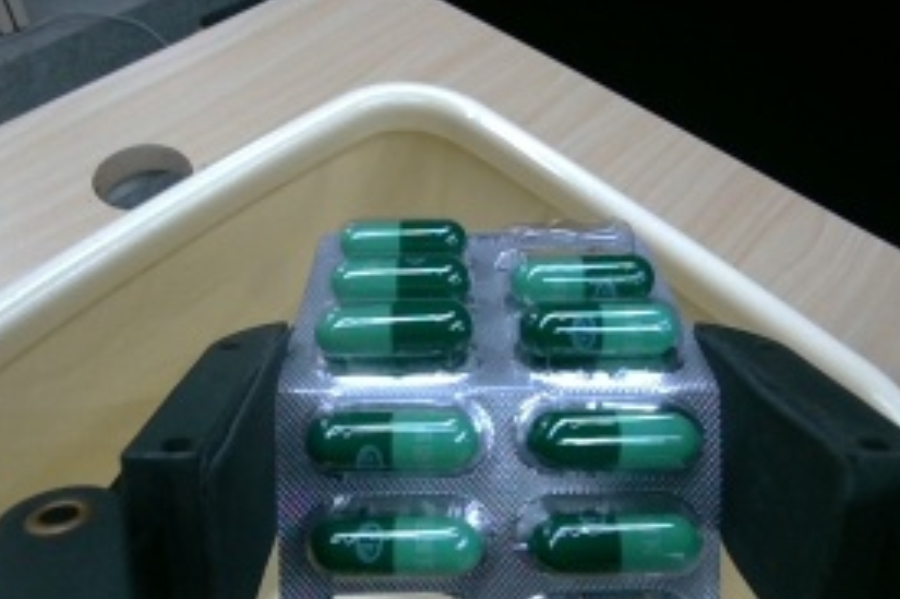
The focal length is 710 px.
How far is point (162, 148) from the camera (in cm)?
38.2
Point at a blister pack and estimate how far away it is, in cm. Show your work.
Pixel: (499, 397)
Edges: (279, 463), (718, 463)
Size in pixels = 718 - 279 = 439 px
Real size ≈ 5.3 cm
Depth = focal length × real size / size in pixels = 710 × 5.3 / 439 = 8.6 cm
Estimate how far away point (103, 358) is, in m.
0.16
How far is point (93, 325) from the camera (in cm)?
15.0
